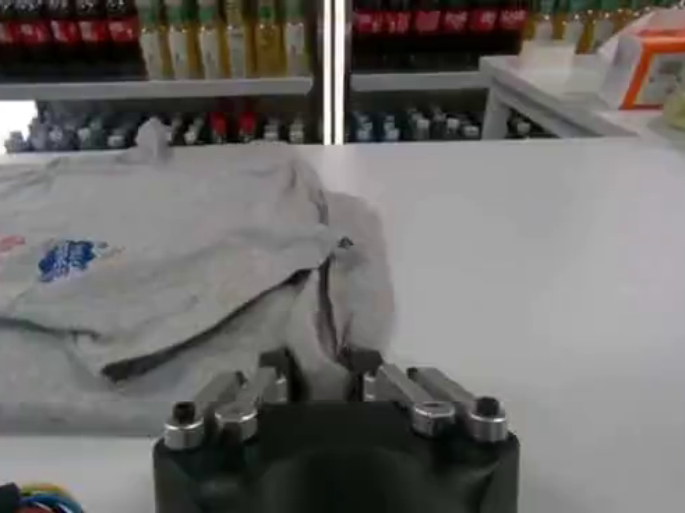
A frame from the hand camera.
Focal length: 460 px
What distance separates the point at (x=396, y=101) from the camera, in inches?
~55.2 inches

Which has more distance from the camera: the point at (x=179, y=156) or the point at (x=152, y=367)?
The point at (x=179, y=156)

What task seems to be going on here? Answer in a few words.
Folding a garment

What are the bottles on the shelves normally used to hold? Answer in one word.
Drinks

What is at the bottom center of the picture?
It is a black robot gripper with metal parts.

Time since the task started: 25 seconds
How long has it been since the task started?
It has been 25 seconds since the task started.

